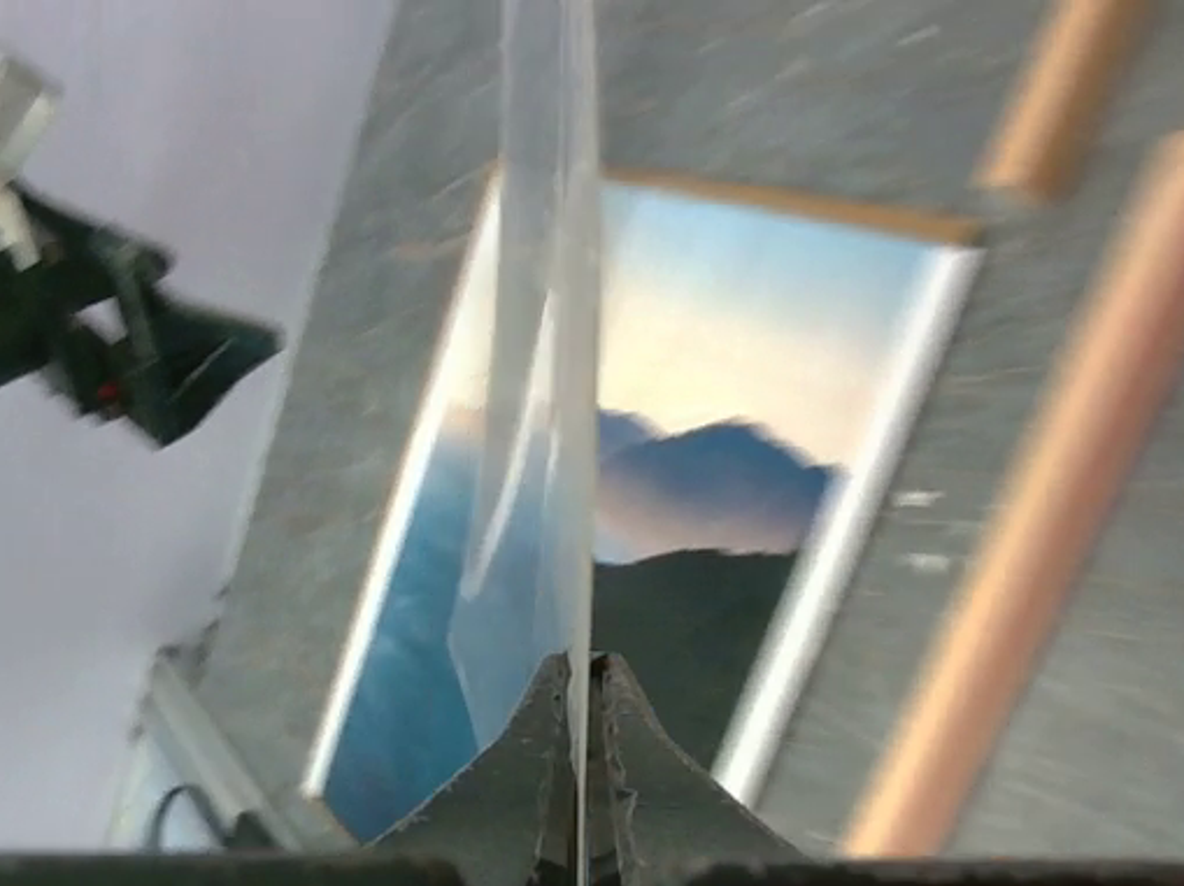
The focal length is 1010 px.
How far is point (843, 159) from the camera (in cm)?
39.9
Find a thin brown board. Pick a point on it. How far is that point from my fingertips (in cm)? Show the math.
Where the fingertips would meet: pixel (584, 675), depth ≈ 15.0 cm
Thin brown board: pixel (1054, 87), depth ≈ 31.5 cm
Ahead = object depth − fingertip depth = 31.5 − 15.0 = 16.5 cm
Right of the fingertips ≈ 14.7 cm
Down from the fingertips ≈ -16.7 cm
Straight-line distance = √(ahead² + right² + down²) = √(16.5² + 14.7² + (-16.7)²) = 27.7 cm
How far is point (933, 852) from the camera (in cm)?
34.4
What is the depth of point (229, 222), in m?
0.735
